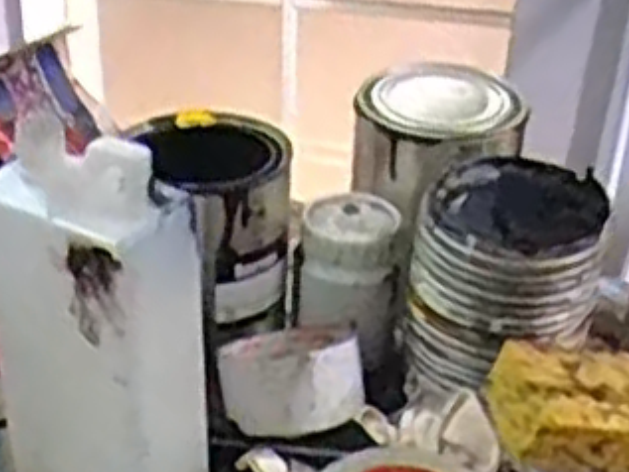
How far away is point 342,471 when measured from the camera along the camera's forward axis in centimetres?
62.3

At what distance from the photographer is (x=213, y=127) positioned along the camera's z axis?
765mm

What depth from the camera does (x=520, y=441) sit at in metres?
0.61

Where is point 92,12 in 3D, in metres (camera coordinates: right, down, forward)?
(-0.456, -0.459, 2.428)

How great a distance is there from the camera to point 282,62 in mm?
2430

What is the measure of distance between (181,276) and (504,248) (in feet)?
0.61

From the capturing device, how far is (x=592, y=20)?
1.97 meters

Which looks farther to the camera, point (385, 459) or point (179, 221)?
point (385, 459)

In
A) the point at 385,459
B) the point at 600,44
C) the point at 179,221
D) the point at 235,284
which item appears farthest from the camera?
the point at 600,44

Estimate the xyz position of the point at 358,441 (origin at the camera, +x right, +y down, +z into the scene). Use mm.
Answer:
(24, 113, 653)

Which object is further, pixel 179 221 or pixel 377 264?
pixel 377 264

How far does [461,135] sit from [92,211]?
0.30 metres

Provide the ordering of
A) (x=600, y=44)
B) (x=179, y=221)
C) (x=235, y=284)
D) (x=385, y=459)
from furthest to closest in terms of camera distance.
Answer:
1. (x=600, y=44)
2. (x=235, y=284)
3. (x=385, y=459)
4. (x=179, y=221)

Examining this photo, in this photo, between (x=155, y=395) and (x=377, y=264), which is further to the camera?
(x=377, y=264)

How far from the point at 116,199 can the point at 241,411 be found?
0.19 meters

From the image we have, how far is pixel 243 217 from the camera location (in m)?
0.70

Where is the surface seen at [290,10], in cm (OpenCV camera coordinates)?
(-4.9, -44.4, 237.6)

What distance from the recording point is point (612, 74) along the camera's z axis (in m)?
2.00

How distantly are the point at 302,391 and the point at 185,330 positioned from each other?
100mm

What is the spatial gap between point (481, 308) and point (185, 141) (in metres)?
0.23

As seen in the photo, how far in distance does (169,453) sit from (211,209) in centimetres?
15.4

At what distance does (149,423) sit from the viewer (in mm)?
585

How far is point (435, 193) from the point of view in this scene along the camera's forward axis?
0.70 metres
